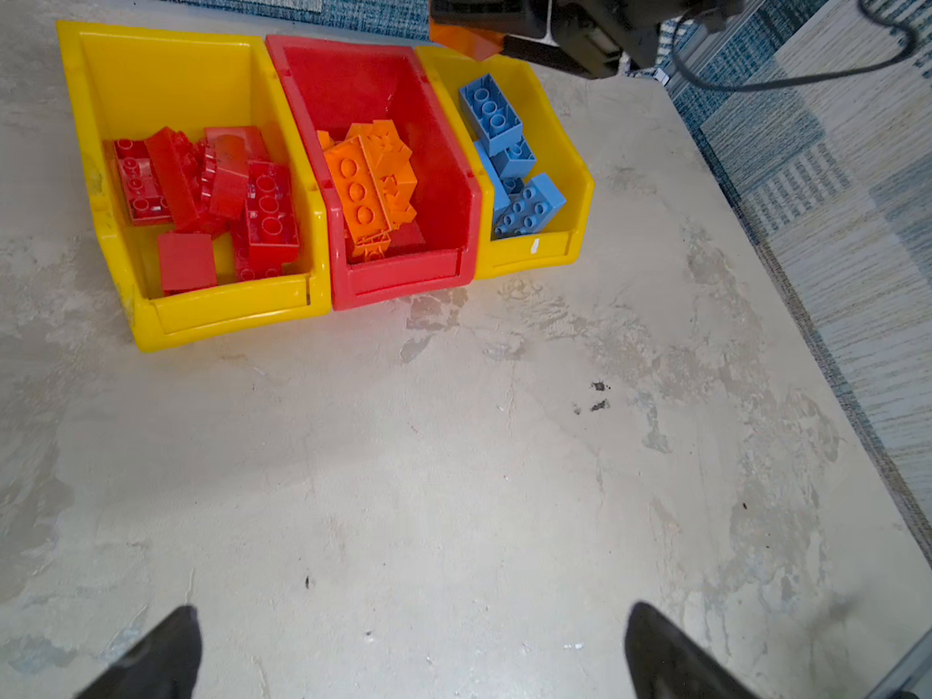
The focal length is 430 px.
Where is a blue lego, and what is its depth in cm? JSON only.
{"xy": [490, 114], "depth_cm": 37.9}
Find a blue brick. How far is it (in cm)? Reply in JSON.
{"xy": [516, 159], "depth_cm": 38.7}
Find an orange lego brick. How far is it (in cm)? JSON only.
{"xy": [365, 216], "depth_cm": 32.0}
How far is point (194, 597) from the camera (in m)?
0.243
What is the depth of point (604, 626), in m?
0.318
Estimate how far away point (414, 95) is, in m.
0.348
